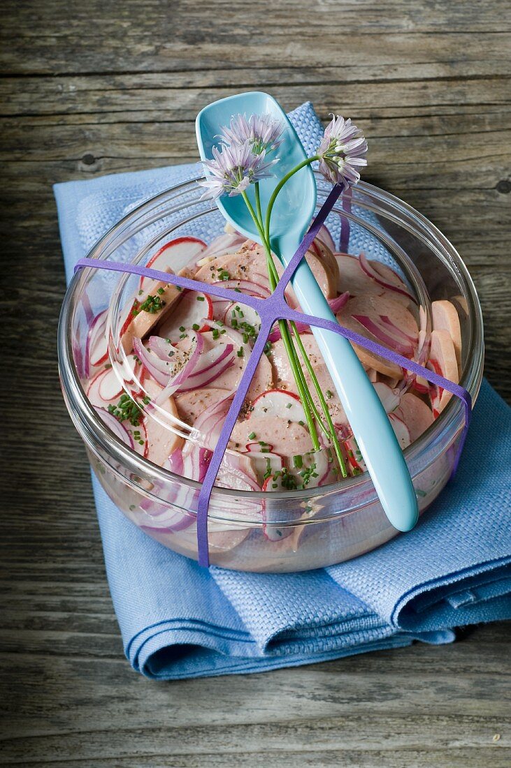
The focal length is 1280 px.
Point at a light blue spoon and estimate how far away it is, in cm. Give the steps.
Pixel: (312, 297)
Endpoints: (232, 98), (410, 528)
Apparent size = √((410 − 232)² + (528 − 98)²) = 465 px
Real size ≈ 20.6 cm
Distance = focal length × real size / apparent size = 1280 × 20.6 / 465 = 56.7 cm
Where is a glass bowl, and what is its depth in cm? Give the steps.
Pixel: (261, 512)
Endpoints: (117, 502), (458, 256)
Apparent size = √((458 − 117)² + (502 − 256)²) = 420 px
Real size ≈ 20.3 cm
Distance = focal length × real size / apparent size = 1280 × 20.3 / 420 = 61.9 cm
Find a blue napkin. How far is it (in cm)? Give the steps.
Pixel: (324, 599)
Endpoints: (54, 188), (408, 641)
Apparent size = √((408 − 54)² + (641 − 188)²) = 575 px
Real size ≈ 28.6 cm
Distance = focal length × real size / apparent size = 1280 × 28.6 / 575 = 63.7 cm
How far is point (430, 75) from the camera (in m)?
0.84
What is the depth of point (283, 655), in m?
0.64
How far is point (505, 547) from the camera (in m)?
0.62
